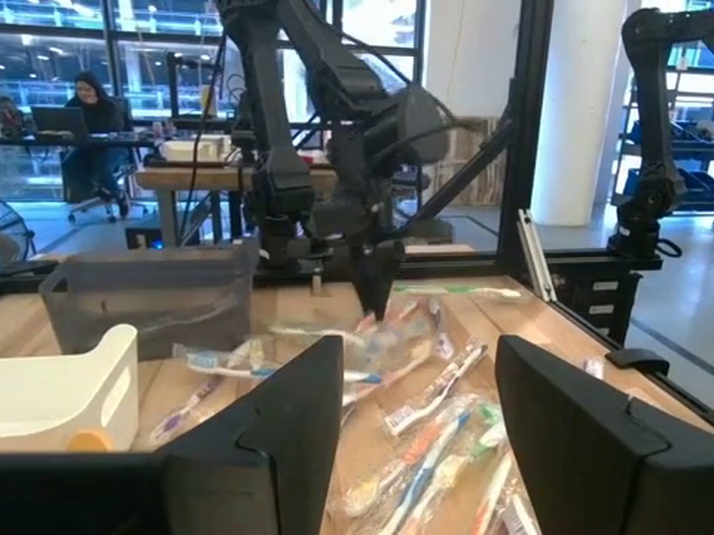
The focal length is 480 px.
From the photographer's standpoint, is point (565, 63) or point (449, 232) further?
point (565, 63)

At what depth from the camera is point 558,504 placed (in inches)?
3.00

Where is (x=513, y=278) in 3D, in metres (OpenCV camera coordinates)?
(0.247, 0.018, 0.746)

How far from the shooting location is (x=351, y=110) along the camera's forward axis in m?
0.497

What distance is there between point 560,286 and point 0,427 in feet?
2.388

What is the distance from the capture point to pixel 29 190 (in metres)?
3.656

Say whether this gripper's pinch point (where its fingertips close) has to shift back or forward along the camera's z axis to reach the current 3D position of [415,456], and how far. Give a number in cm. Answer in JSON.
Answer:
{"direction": "forward", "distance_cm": 23.6}

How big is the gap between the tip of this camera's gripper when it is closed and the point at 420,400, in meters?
0.323

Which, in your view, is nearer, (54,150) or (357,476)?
(357,476)

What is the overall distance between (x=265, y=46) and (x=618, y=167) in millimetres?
4625

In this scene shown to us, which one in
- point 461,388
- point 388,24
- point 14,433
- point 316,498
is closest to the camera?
point 316,498

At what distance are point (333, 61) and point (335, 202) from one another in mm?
158

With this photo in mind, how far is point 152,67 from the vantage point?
12.360 feet

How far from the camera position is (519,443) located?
0.296 feet

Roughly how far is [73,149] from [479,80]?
3382 millimetres

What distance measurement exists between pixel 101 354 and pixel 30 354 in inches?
6.83

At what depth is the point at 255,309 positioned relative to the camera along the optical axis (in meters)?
0.621

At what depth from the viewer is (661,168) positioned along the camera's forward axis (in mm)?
743

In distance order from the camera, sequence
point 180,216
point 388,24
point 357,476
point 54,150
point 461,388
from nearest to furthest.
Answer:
point 357,476, point 461,388, point 180,216, point 54,150, point 388,24

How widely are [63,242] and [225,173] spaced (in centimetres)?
200.8

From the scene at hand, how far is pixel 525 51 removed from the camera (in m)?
0.662

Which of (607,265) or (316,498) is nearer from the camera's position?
(316,498)

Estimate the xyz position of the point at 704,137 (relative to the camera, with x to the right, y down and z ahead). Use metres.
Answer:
(3.280, -1.231, 4.339)

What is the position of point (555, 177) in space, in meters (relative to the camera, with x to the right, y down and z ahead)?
(1.671, -0.757, 3.960)

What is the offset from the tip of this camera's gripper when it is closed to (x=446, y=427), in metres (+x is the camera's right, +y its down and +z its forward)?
(0.055, 0.106, 0.265)

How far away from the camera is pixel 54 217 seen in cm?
378.2

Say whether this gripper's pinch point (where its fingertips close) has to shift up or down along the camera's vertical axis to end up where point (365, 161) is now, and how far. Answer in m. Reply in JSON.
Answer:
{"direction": "up", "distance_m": 0.130}
